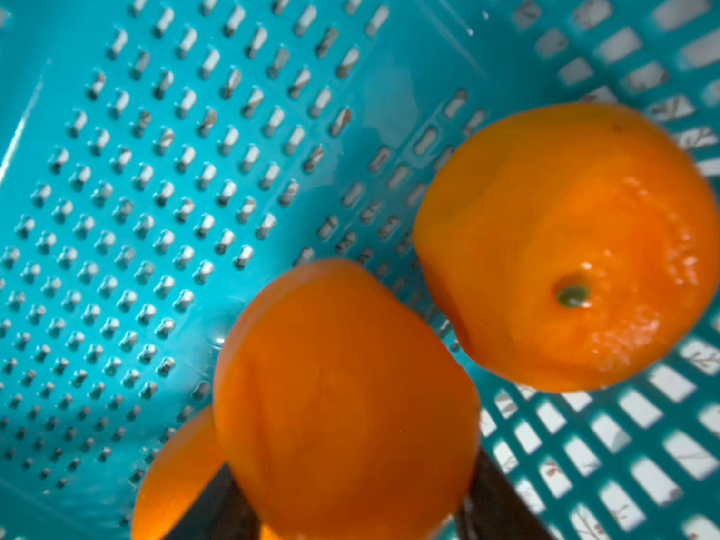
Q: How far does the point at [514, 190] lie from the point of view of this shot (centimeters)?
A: 7.0
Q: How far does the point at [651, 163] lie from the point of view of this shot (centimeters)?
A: 6.2
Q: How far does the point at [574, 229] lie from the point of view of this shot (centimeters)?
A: 6.5
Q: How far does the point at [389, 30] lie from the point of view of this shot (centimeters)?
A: 10.3
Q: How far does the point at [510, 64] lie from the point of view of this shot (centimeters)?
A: 10.4
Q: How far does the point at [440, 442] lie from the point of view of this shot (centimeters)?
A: 7.0
